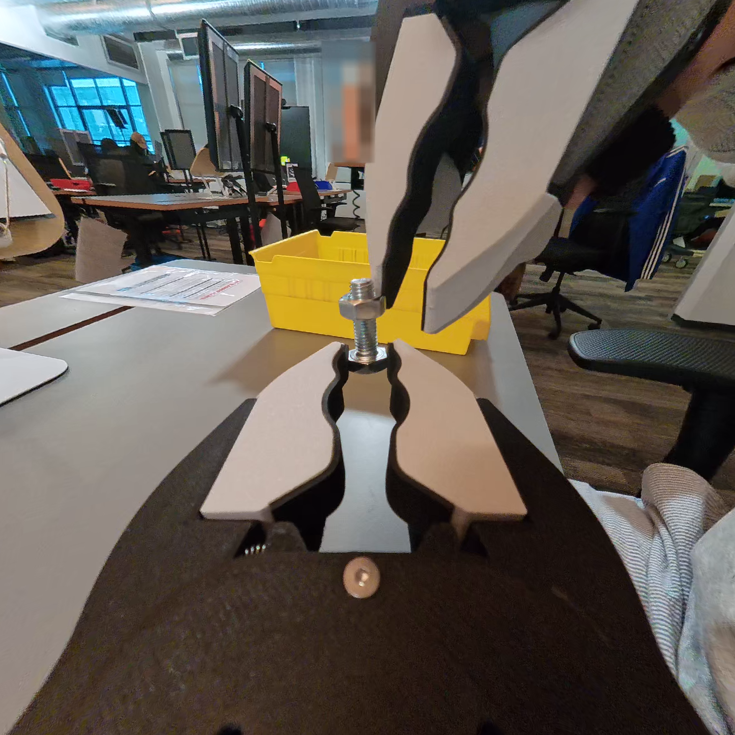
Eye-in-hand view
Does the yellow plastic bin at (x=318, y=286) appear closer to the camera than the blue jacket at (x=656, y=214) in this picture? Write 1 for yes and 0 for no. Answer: 1
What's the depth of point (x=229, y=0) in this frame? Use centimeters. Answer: 403.7 centimeters.
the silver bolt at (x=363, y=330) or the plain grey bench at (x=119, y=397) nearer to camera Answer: The silver bolt.
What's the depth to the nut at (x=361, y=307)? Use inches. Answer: 4.6 inches.
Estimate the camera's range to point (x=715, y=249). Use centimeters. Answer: 204.4 centimeters.
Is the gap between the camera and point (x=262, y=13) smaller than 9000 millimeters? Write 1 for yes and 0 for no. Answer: 1
